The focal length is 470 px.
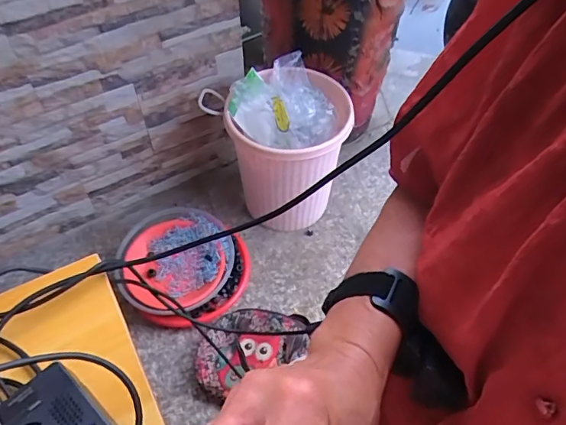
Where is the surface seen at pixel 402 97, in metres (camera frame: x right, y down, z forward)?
(0.373, -0.358, 1.461)

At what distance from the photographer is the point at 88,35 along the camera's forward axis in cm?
79.3

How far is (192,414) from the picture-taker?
2.791 ft

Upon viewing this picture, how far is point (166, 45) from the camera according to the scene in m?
0.898

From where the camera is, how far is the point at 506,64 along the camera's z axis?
25.8 cm

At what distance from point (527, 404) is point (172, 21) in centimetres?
84.9

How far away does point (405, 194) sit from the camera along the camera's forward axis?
372 mm

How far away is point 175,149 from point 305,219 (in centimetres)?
34.6

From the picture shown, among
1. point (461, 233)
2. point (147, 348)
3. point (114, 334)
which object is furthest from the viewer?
point (147, 348)

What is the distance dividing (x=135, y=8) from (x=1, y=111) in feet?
0.942

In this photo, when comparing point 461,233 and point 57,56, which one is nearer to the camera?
point 461,233

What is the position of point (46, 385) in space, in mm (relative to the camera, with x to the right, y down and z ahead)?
(-169, 123, 335)

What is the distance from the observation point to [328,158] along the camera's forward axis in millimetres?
955

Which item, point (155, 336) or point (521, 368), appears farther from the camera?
point (155, 336)

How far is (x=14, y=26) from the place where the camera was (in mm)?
705

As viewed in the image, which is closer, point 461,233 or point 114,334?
point 461,233

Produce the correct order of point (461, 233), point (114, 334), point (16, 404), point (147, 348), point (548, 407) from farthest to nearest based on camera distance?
point (147, 348) > point (114, 334) > point (16, 404) > point (461, 233) > point (548, 407)

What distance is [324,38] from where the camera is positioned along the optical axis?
39.18 inches

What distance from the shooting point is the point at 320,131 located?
0.949 meters

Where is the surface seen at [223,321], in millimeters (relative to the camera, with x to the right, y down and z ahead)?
(-117, 213, 920)

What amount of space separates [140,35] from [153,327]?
56.1cm

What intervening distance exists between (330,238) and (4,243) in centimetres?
70.7

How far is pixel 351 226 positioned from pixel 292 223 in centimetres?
14.5
